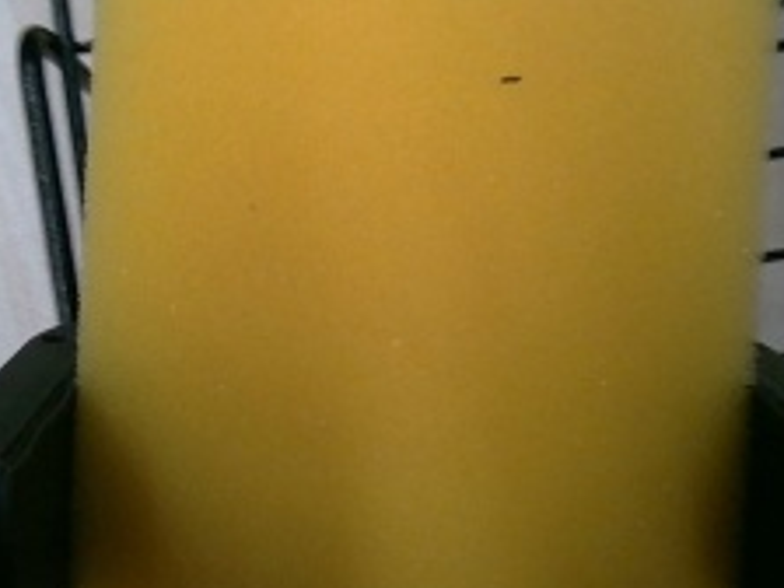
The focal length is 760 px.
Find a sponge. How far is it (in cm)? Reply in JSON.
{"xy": [421, 306], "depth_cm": 6.3}
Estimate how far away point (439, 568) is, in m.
0.064
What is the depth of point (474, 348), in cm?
6.4
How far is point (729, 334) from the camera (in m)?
0.070
